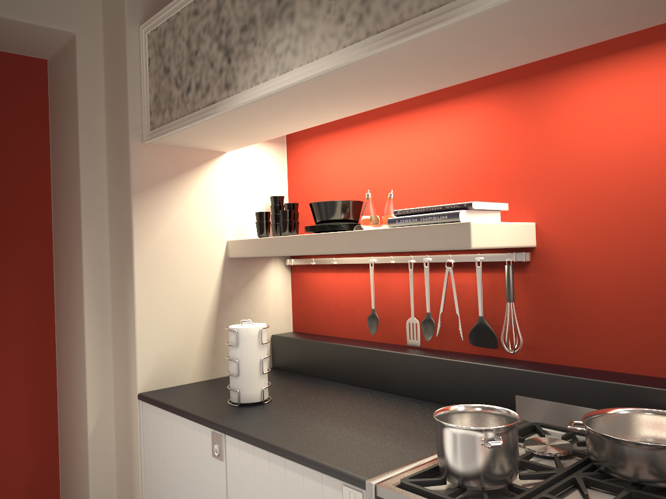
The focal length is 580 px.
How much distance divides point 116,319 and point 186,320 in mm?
310

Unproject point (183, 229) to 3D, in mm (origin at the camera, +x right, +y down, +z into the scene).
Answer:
(-671, -76, 2581)

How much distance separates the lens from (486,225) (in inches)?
69.2

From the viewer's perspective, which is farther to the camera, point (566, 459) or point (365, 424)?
point (365, 424)

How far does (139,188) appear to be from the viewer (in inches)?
96.6

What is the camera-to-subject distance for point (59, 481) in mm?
2856

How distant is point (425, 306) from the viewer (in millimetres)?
2315

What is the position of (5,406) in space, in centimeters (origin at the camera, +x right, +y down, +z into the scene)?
(-154, 75, 271)

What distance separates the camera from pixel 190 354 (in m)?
2.59

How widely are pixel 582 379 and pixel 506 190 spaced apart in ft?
2.26

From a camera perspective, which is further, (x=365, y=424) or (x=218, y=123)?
(x=218, y=123)

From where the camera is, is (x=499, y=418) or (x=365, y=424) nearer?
(x=499, y=418)

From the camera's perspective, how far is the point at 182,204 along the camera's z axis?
8.47 feet

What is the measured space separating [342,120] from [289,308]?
985mm

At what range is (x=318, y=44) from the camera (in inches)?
63.8

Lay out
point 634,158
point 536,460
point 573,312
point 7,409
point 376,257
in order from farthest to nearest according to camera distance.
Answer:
point 7,409 → point 376,257 → point 573,312 → point 634,158 → point 536,460

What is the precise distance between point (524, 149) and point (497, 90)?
0.24m

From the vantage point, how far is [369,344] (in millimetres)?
2474

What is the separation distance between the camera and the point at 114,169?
256cm

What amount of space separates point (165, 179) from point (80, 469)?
4.53 feet

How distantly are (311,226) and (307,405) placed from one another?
72cm

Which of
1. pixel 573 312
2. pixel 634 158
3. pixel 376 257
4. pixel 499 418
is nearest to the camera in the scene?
pixel 499 418

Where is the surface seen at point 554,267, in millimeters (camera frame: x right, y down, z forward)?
(732, 70, 1906)
